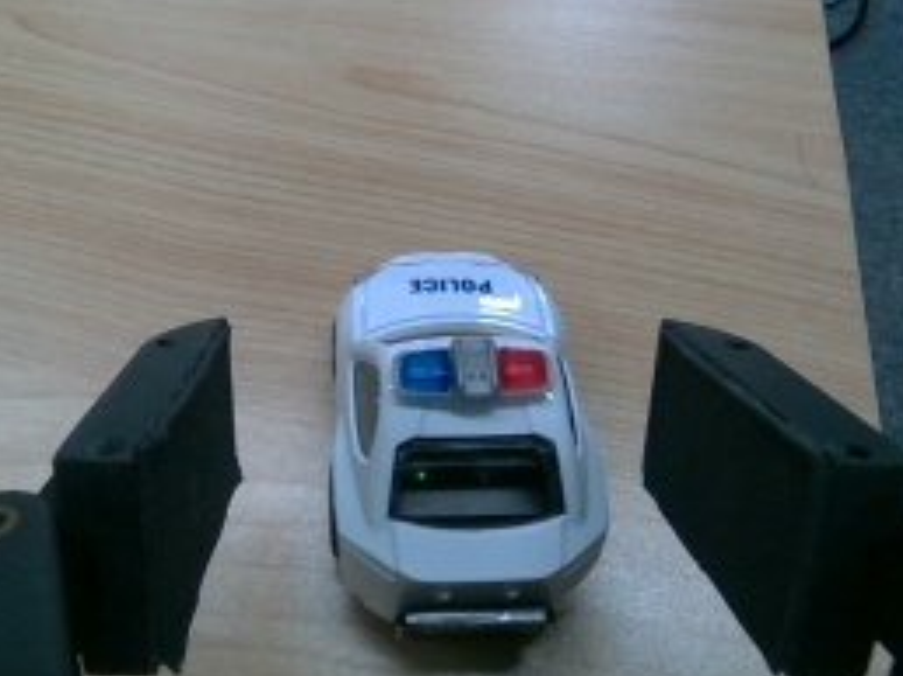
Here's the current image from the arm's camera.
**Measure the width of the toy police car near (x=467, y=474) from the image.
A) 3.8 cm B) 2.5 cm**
A) 3.8 cm

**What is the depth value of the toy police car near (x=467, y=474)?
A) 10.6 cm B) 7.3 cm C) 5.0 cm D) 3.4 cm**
A) 10.6 cm

